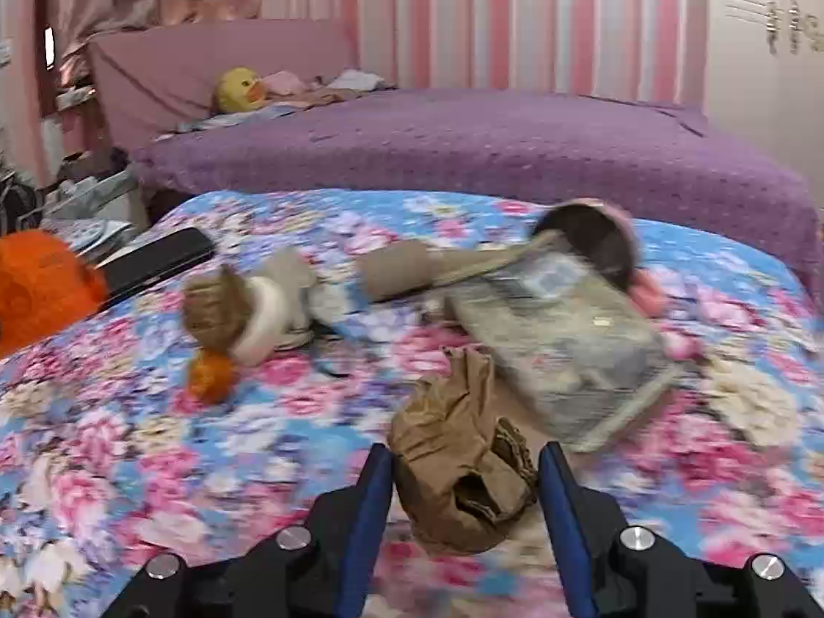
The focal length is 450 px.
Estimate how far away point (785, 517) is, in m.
0.156
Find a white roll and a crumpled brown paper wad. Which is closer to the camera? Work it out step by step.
White roll: pixel (249, 312), depth ≈ 24.6 cm
Crumpled brown paper wad: pixel (461, 470), depth ≈ 10.6 cm
Compare the depths: 10.6 < 24.6
Closer to the camera: crumpled brown paper wad
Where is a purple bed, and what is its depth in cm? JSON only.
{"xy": [476, 147], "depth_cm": 95.7}
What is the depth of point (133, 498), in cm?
17.2
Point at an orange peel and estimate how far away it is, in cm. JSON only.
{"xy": [211, 376], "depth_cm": 22.2}
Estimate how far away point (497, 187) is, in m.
0.964
